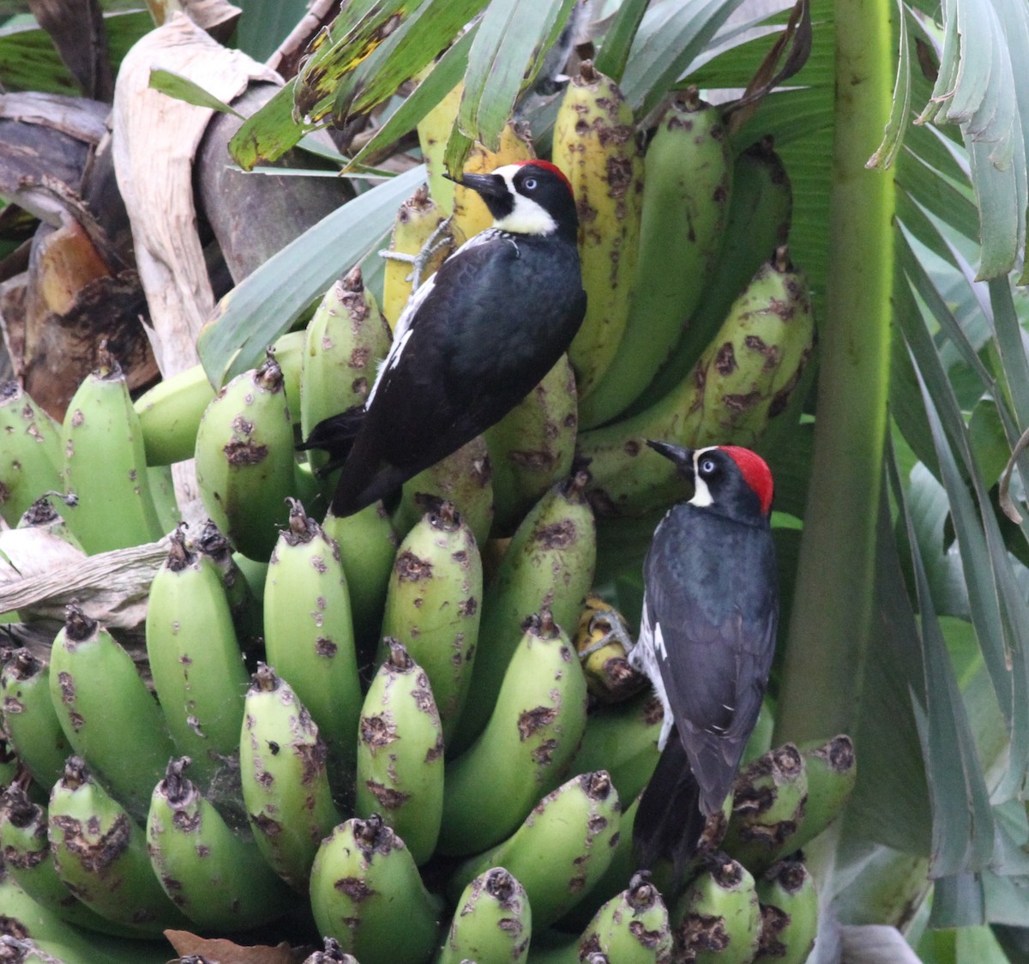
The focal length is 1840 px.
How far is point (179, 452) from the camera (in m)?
0.875
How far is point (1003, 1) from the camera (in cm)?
69.9
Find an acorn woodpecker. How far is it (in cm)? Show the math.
Location: (706, 642)
Edges: (678, 876), (727, 448)
Size in pixels = √((727 - 678)² + (876 - 448)²) = 431 px
True size ≈ 19.6 cm
Distance from the camera = focal length × true size / size in pixels = 1840 × 19.6 / 431 = 83.7 cm
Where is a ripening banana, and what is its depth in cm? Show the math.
Location: (601, 212)
Edges: (588, 61), (595, 388)
Size in pixels = √((595 - 588)² + (388 - 61)²) = 327 px
True size ≈ 14.5 cm
Distance from the camera = focal length × true size / size in pixels = 1840 × 14.5 / 327 = 81.6 cm
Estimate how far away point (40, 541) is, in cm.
77.9
